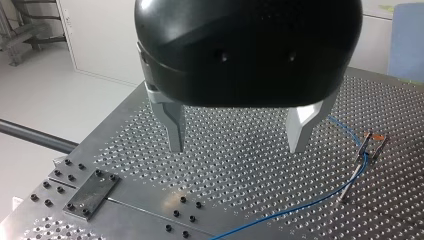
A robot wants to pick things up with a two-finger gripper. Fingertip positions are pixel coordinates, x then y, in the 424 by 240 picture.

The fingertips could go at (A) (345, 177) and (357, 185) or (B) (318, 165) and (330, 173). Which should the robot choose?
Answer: A

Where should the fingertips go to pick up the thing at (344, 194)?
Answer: [[344, 178], [357, 186]]

